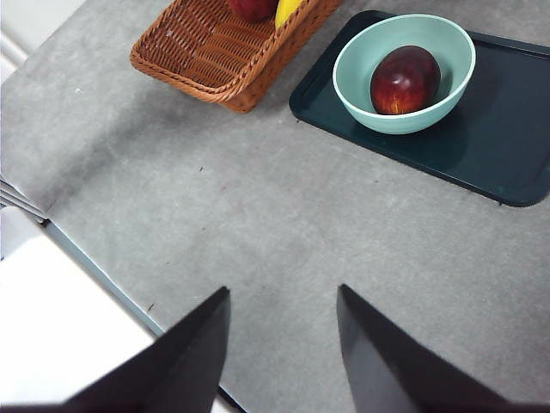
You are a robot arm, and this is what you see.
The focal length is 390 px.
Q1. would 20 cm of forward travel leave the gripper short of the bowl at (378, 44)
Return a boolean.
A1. True

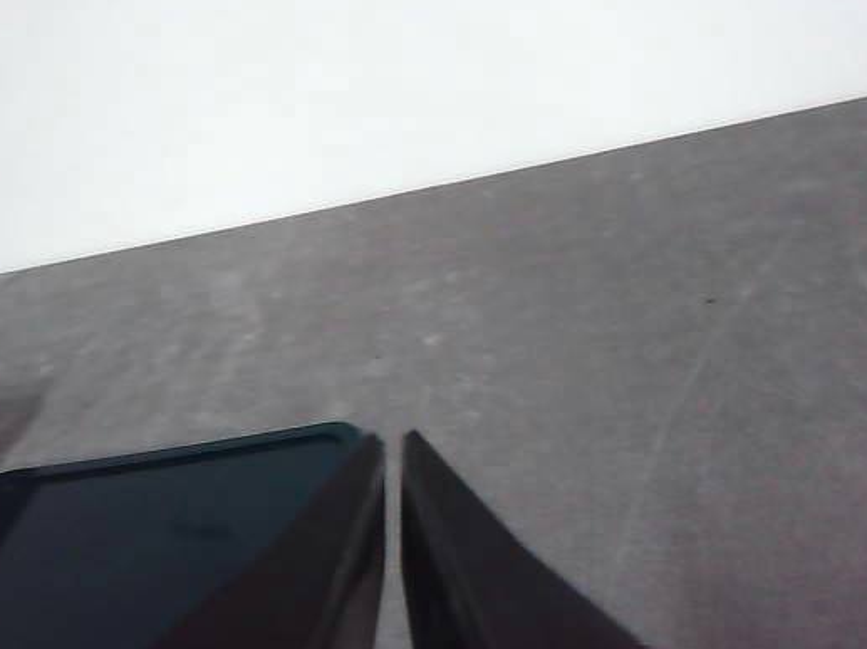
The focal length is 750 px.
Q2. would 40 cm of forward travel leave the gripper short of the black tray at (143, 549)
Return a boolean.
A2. False

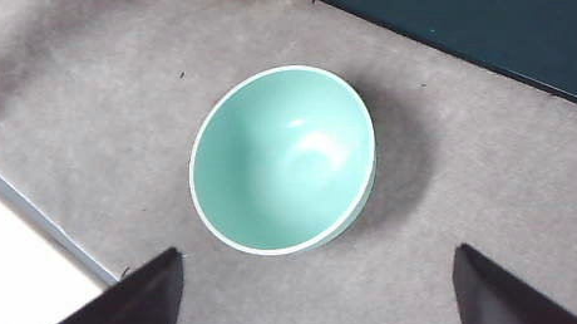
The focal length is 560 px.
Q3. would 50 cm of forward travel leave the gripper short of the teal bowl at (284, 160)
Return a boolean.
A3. False

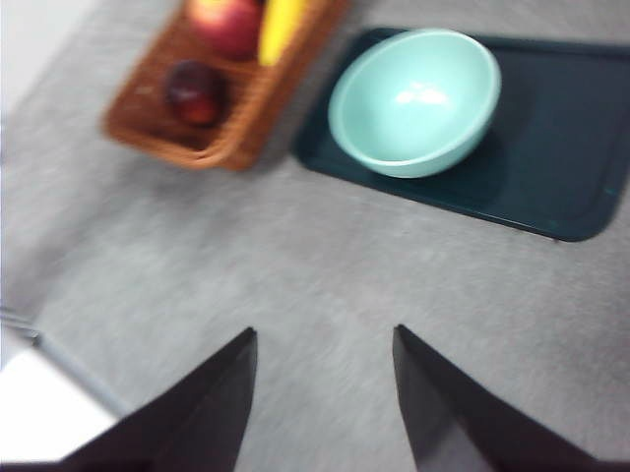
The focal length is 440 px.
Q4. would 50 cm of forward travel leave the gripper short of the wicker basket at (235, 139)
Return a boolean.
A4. False

